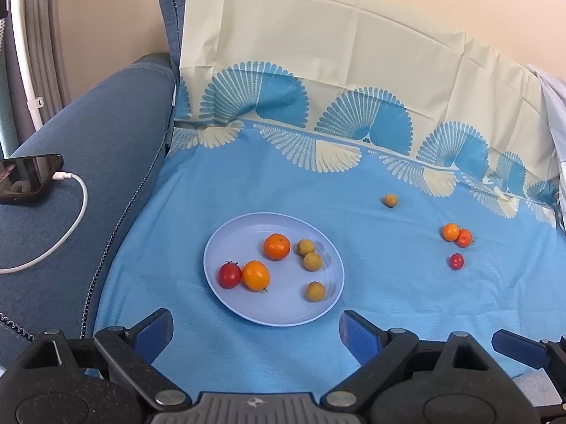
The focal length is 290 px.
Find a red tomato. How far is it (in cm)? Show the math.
Pixel: (230, 274)
Edge pixels: (230, 261), (230, 288)
Apparent size = 288 - 261 = 27 px
Physical size ≈ 3.4 cm
Depth = focal length * physical size / apparent size = 290 * 3.4 / 27 = 36.5 cm
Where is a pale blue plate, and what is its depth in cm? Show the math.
Pixel: (238, 240)
Edge pixels: (205, 247), (341, 292)
Apparent size = sqrt((341 - 205)^2 + (292 - 247)^2) = 143 px
Physical size ≈ 19.4 cm
Depth = focal length * physical size / apparent size = 290 * 19.4 / 143 = 39.3 cm
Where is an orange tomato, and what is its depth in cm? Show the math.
Pixel: (275, 245)
Edge pixels: (267, 256), (286, 237)
Apparent size = sqrt((286 - 267)^2 + (256 - 237)^2) = 27 px
Physical size ≈ 3.7 cm
Depth = focal length * physical size / apparent size = 290 * 3.7 / 27 = 39.7 cm
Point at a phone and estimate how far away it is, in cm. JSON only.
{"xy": [15, 180], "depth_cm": 22.9}
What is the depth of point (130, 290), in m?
0.341
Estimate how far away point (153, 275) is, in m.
0.365
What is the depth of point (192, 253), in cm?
40.1
